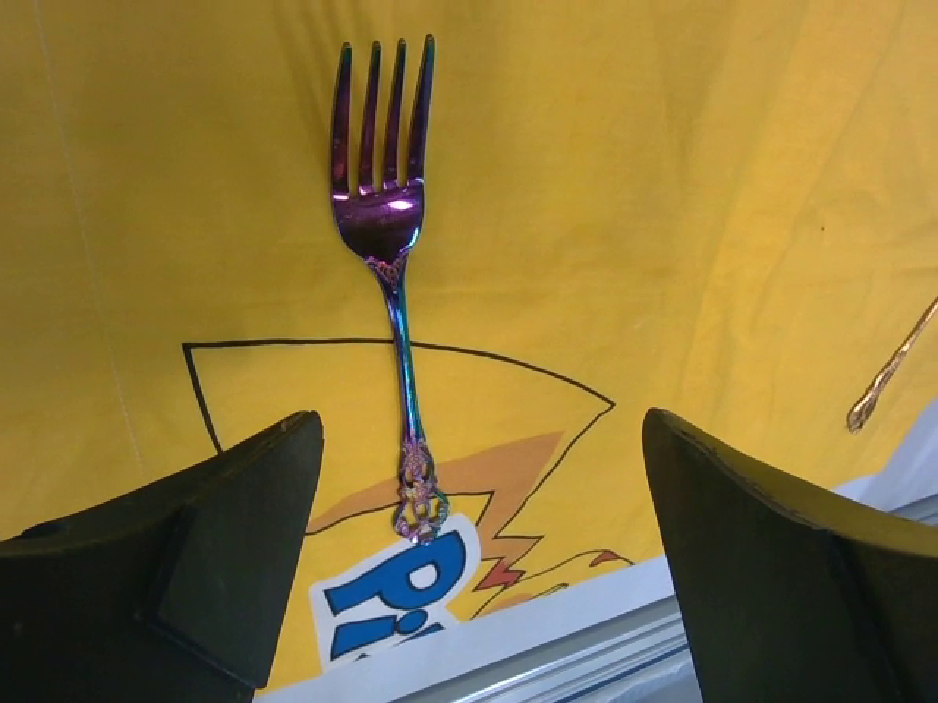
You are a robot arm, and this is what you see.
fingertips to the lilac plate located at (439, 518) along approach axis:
lilac plate not found
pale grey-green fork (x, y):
not in frame
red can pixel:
not visible
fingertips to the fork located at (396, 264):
5.6 cm
